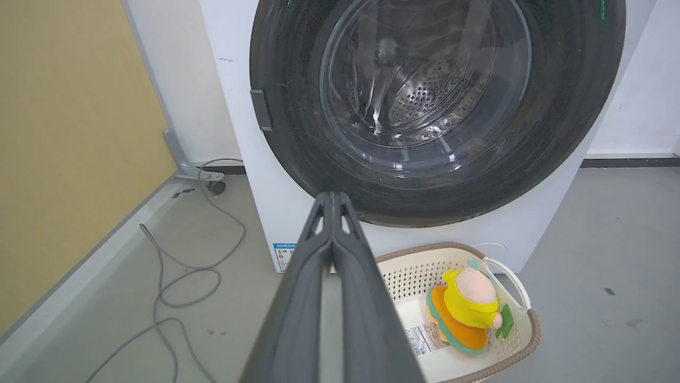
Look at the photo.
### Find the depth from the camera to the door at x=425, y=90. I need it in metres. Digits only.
0.432

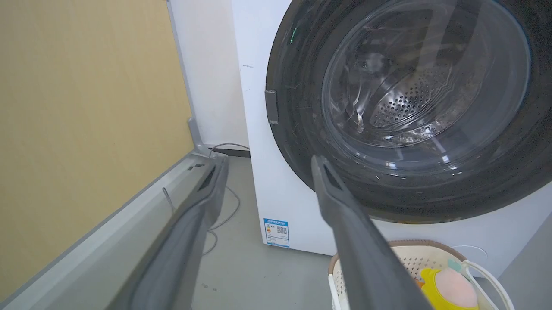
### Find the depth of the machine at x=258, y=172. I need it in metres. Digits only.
0.499

